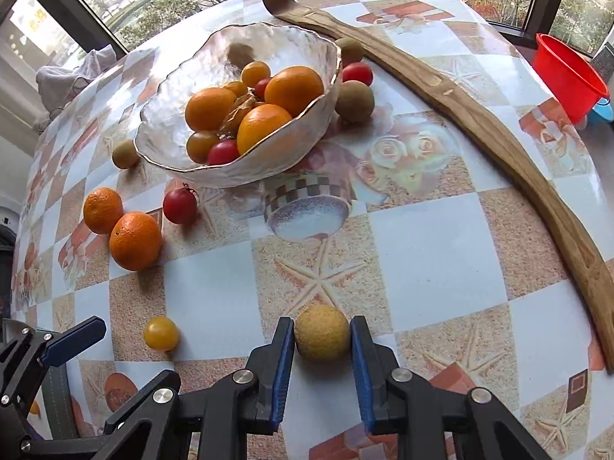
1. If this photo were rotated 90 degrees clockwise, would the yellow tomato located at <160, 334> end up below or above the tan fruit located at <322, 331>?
above
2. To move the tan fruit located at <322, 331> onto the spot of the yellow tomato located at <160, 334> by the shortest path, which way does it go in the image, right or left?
left
